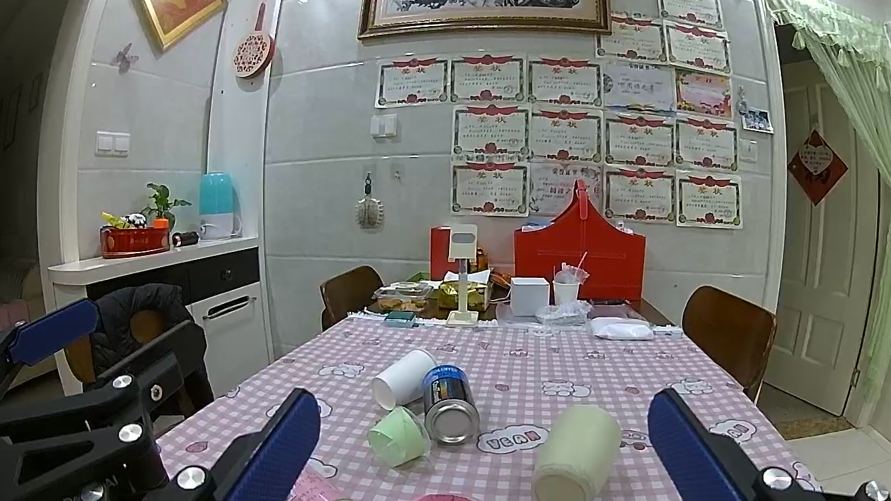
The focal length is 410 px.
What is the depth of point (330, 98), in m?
1.452
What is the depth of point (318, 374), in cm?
65.1
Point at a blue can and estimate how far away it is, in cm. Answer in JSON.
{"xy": [449, 406], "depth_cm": 45.7}
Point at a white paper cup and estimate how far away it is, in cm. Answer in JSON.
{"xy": [404, 377], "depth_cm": 55.0}
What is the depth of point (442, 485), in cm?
39.0
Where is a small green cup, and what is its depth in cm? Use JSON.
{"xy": [400, 434], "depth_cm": 40.8}
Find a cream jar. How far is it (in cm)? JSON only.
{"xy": [576, 457], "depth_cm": 33.7}
